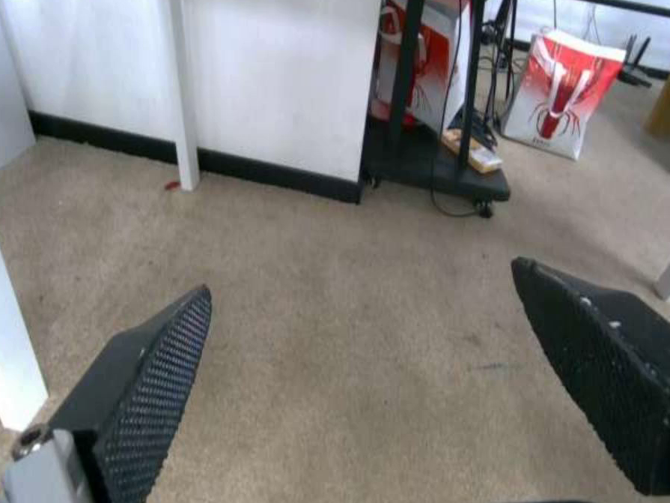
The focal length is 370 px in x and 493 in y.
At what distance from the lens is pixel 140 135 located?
936 mm

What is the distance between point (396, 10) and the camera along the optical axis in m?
0.962

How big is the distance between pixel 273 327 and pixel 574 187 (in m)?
1.115

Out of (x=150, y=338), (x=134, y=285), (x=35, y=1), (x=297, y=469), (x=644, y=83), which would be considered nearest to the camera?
(x=150, y=338)

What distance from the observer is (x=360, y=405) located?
577 mm

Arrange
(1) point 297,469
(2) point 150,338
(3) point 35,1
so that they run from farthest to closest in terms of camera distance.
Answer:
(3) point 35,1 → (1) point 297,469 → (2) point 150,338

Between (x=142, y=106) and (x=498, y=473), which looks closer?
(x=498, y=473)

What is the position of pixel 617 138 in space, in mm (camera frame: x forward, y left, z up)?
(1641, -1272, 381)

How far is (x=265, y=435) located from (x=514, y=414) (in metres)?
0.409

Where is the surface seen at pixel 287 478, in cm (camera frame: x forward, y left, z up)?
(48.7, 6.3, -22.9)

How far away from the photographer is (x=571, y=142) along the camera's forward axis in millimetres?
1349

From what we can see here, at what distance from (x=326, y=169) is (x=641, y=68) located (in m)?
2.809

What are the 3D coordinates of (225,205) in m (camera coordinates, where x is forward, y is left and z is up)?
(0.872, 0.262, 0.082)

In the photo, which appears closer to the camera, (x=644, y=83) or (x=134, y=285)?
(x=134, y=285)

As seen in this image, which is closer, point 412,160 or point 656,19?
point 412,160

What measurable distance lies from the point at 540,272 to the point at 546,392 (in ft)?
2.147

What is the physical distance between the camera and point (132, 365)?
0.266 feet

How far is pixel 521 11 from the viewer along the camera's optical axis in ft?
8.097

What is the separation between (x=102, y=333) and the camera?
59.5 centimetres

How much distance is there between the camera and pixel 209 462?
1.591 feet

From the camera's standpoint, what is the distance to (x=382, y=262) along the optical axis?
0.817 metres

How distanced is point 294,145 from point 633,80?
2.627 m

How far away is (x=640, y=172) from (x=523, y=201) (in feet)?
2.238
